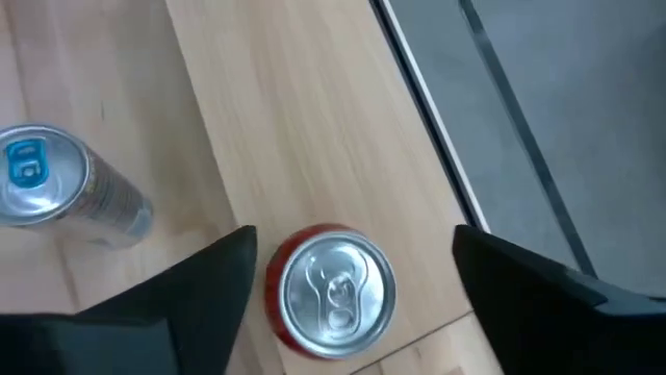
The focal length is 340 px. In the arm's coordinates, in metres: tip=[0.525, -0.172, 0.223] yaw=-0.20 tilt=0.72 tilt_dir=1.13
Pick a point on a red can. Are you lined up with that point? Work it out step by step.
Red can: pixel (332, 290)
Spot straight below the gripper: (333, 258)
Offset right in the image ≈ 0.000 m
Offset up in the image ≈ -0.013 m
Image right, in the arm's axes = (cos(yaw), sin(yaw)) = (cos(-0.20), sin(-0.20)) = (0.980, -0.199)
Image up, in the arm's axes = (-sin(yaw), cos(yaw)) = (0.199, 0.980)
Move = offset right · image right + offset up · image up = 0.000 · (0.980, -0.199) + (-0.013) · (0.199, 0.980) = (-0.003, -0.013) m
New position = tip + move = (0.525, -0.172) + (-0.003, -0.013) = (0.522, -0.185) m
Length of the move = √((-0.003)² + (-0.013)²) = 0.013 m
Lined up (within 0.02 m)? 0.013 < 0.02, so yes
